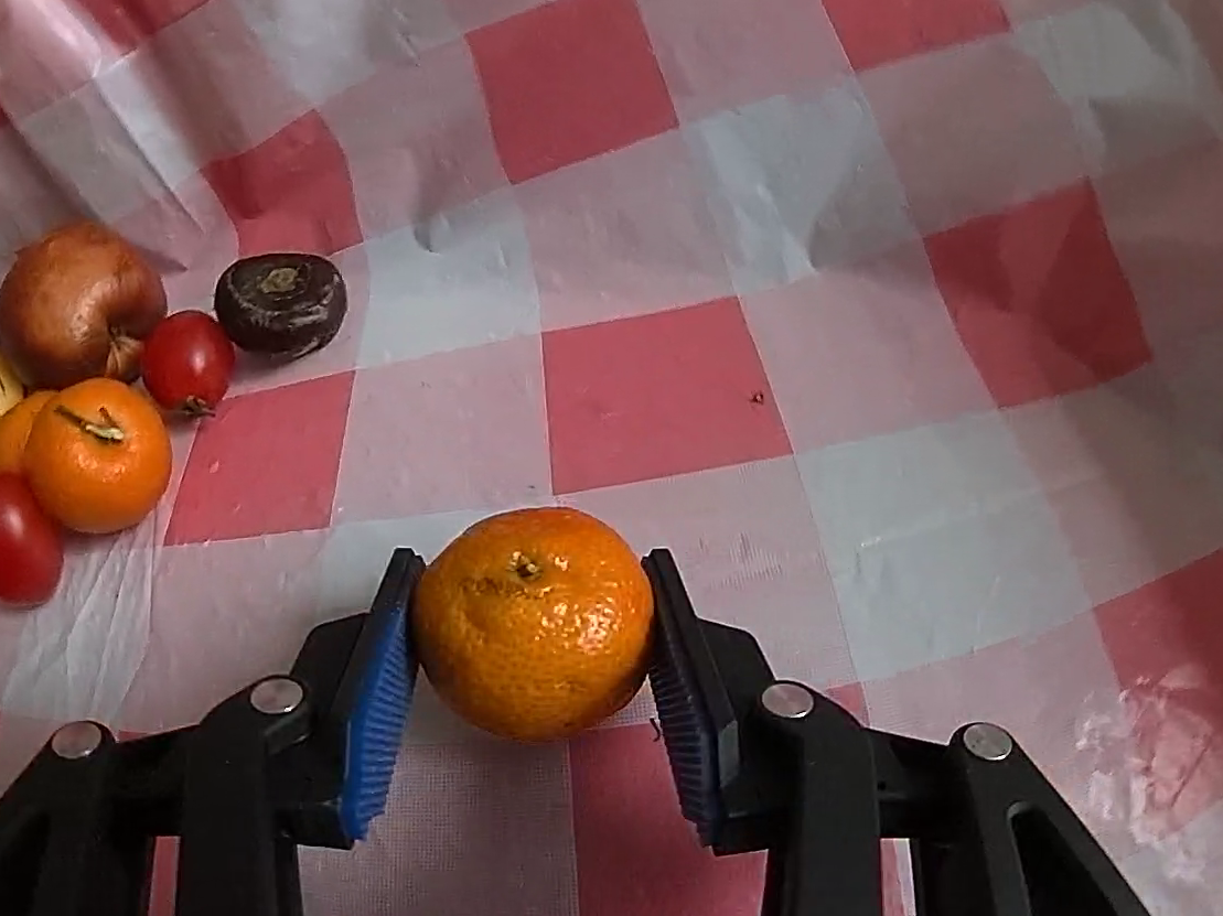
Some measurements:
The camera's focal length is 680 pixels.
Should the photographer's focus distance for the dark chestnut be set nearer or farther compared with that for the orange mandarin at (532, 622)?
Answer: farther
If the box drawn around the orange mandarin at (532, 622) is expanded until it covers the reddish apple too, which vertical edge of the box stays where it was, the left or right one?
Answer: right
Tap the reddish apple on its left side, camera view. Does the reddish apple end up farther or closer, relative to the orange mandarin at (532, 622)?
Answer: closer
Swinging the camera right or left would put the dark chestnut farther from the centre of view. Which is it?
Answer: right
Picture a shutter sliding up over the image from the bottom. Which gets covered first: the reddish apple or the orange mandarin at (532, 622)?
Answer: the orange mandarin
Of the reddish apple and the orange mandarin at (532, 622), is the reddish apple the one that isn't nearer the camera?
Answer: yes
